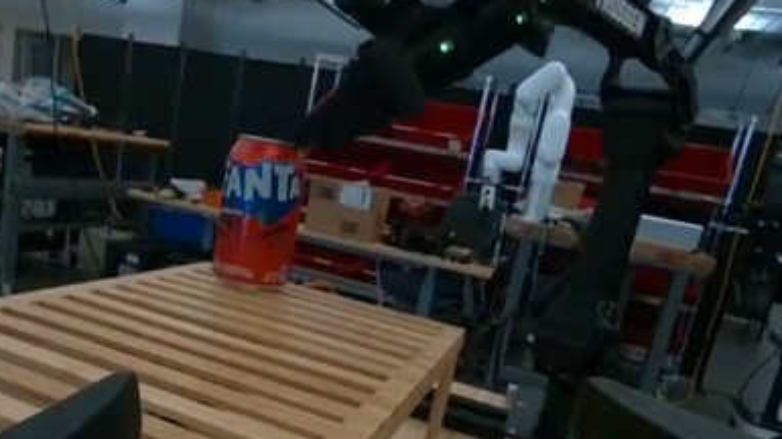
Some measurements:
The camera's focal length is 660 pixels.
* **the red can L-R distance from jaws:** 0.049m to the left.
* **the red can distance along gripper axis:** 0.418m.
